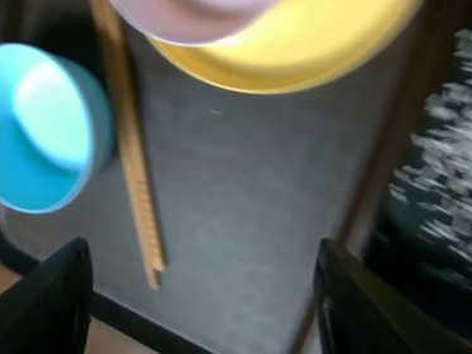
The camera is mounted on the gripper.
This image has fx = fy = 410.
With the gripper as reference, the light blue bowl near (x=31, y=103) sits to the left.
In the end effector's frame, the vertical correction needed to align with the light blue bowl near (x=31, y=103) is 2 in down.
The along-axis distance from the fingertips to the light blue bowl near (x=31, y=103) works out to 9 in.
